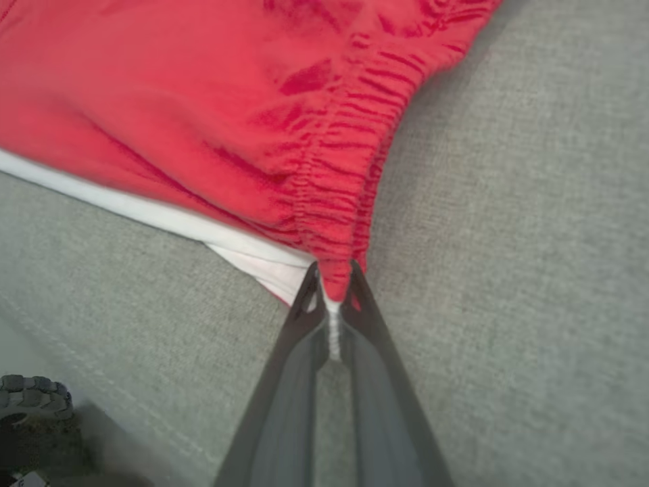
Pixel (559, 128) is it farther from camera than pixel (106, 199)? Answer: No
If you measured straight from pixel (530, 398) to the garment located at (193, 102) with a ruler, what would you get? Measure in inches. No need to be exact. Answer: I get 6 in.
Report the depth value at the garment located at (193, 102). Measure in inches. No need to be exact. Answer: Approximately 5 in.
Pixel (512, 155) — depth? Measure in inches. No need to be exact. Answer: Its depth is about 4 in.
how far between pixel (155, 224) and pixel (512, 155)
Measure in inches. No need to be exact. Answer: Somewhere around 5 in.
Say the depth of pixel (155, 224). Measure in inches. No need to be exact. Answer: Somewhere near 5 in.
